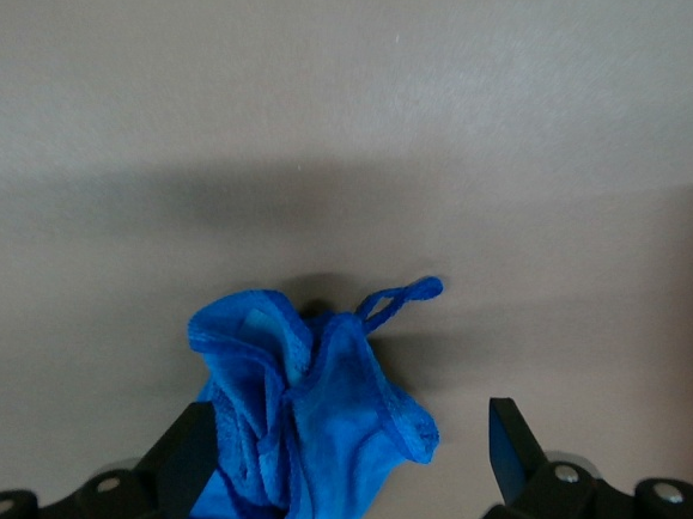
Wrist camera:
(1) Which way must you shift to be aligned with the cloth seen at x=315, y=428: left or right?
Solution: Left
